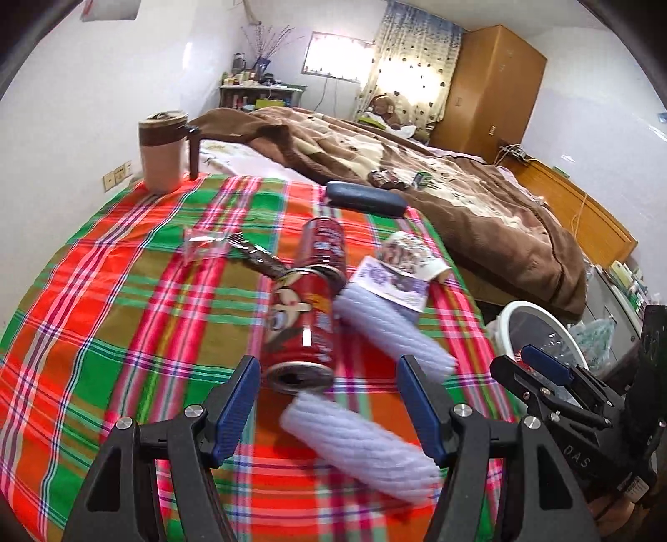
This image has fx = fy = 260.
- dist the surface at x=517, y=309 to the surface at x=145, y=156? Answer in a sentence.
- The Euclidean distance from the surface at x=517, y=309 to the surface at x=145, y=156 measures 24.9 inches.
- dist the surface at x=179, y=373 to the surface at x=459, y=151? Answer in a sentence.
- The Euclidean distance from the surface at x=179, y=373 to the surface at x=459, y=151 measures 91.1 inches.
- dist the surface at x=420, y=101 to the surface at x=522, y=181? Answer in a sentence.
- The Euclidean distance from the surface at x=420, y=101 to the surface at x=522, y=181 measures 52.6 inches.
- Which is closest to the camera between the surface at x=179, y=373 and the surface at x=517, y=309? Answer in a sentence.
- From the camera's viewpoint, the closer of the surface at x=179, y=373 and the surface at x=517, y=309 is the surface at x=179, y=373.
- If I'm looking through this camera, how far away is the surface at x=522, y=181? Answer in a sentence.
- In camera coordinates, the surface at x=522, y=181 has a depth of 55.7 inches.
